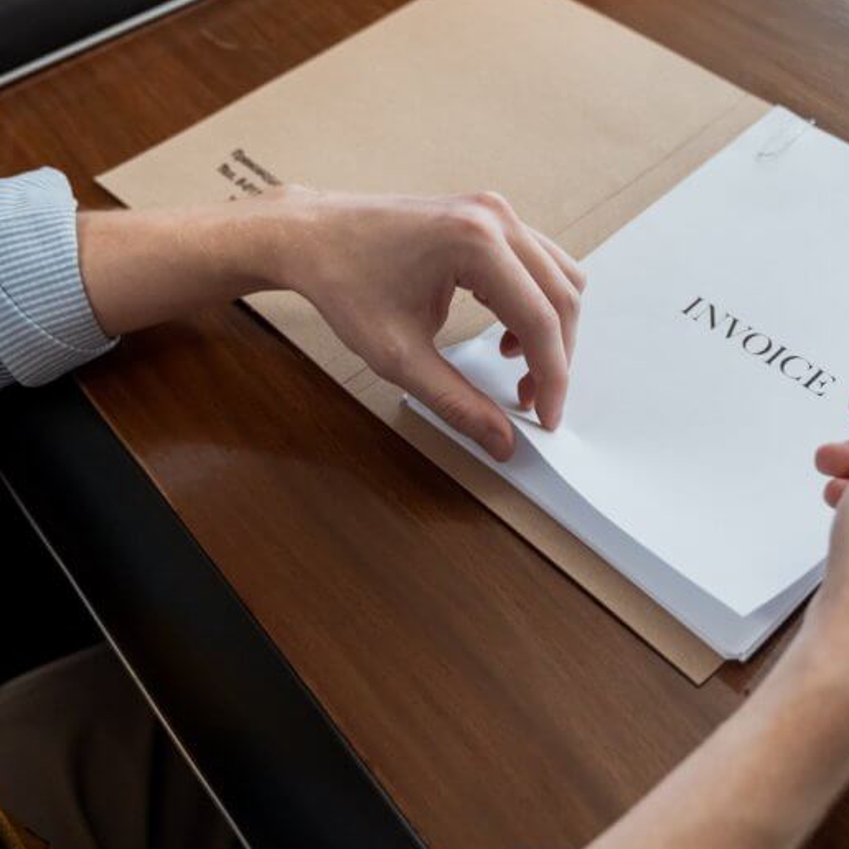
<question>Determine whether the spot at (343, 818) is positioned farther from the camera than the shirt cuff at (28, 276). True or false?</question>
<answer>False</answer>
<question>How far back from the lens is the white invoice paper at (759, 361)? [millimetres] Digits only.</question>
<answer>955</answer>
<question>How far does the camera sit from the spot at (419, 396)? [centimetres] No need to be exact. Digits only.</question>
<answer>93</answer>
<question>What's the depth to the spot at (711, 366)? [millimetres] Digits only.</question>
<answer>954</answer>
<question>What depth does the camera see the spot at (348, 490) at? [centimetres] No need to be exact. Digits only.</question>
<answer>92</answer>
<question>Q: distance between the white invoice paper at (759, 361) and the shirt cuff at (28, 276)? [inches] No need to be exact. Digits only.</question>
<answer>14</answer>
